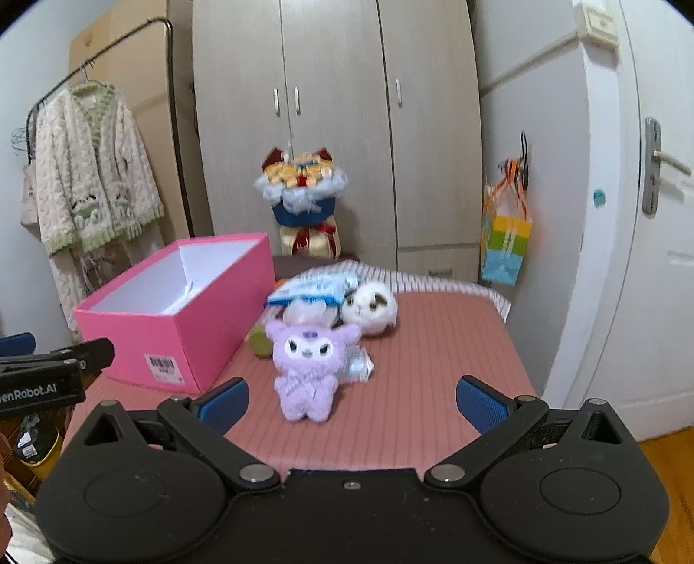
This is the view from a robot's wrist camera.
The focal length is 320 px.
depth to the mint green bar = No mint green bar in this image.
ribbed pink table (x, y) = x=425, y=391
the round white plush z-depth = 39 cm.
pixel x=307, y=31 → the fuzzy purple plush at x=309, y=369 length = 116 cm.
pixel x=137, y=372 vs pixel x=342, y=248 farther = Pixel x=342, y=248.
